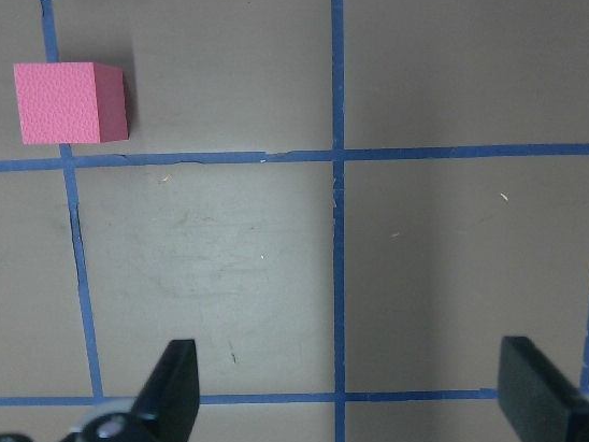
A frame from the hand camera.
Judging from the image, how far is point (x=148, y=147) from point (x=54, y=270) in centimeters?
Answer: Approximately 15.0 cm
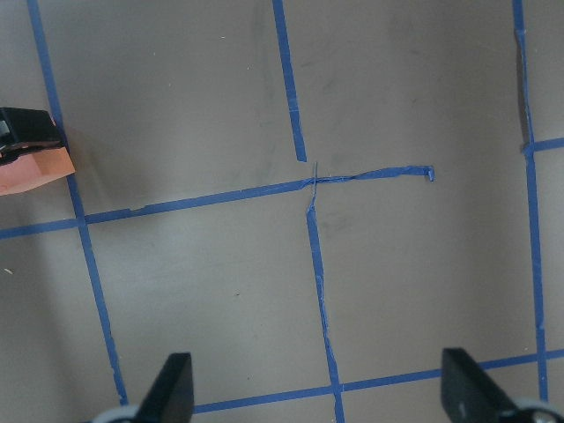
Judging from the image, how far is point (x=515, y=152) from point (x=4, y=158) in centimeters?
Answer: Approximately 48.3 cm
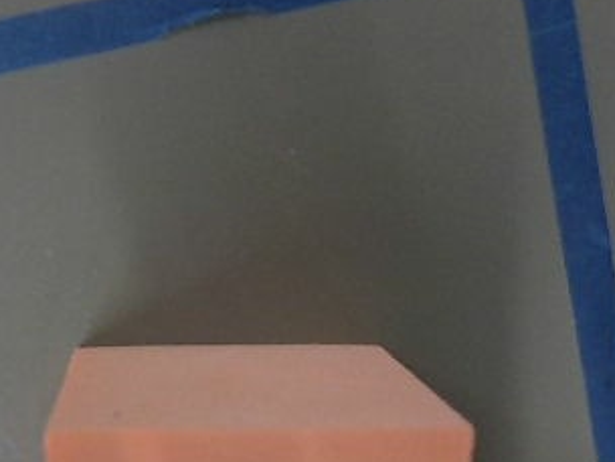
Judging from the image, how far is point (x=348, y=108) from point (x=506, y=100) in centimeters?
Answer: Approximately 3.1 cm
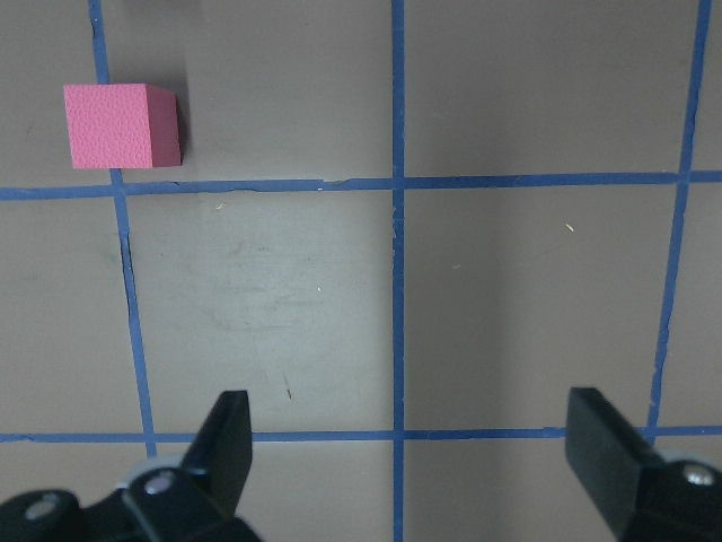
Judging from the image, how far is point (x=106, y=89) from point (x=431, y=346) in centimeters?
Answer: Approximately 33.2 cm
